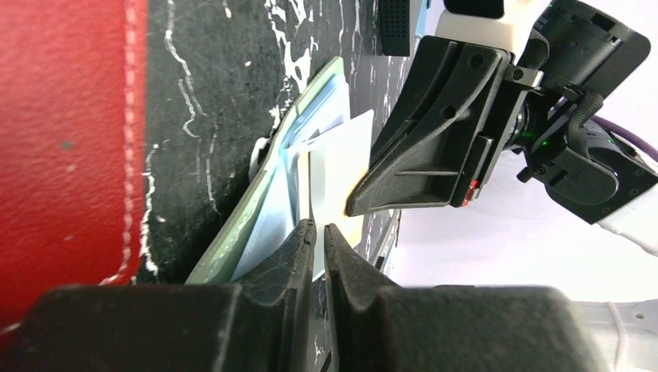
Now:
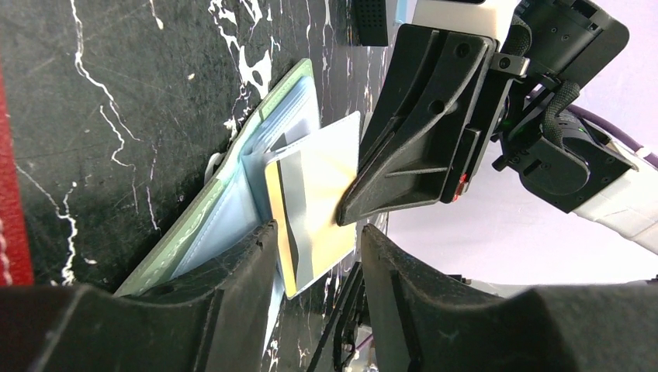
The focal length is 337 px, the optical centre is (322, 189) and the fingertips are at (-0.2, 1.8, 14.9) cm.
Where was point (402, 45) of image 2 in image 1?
[422, 54]
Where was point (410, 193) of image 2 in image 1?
[421, 194]
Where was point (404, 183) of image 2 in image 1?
[415, 184]
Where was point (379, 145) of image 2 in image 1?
[392, 144]
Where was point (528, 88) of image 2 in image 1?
[552, 101]
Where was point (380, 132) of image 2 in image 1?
[394, 133]
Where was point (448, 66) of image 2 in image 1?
[462, 75]
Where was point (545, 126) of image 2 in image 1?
[569, 137]
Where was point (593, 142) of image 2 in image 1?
[622, 153]
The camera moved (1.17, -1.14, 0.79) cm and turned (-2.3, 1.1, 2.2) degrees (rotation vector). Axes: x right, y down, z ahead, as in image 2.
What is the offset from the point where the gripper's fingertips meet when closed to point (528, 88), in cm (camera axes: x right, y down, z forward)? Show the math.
Match in image 1: (552, 101)
Lens distortion: small, but the point shifts too little to triangulate reliably
Depth ≈ 24.8 cm
Right of the camera ≈ 15.4 cm
Down from the camera ≈ -7.5 cm
Offset = (right, down, depth) - fingertips = (15.4, -7.5, 24.8) - (-0.2, 1.8, 14.9) = (15.6, -9.3, 9.9) cm
Would closing now pinch that exact spot? no
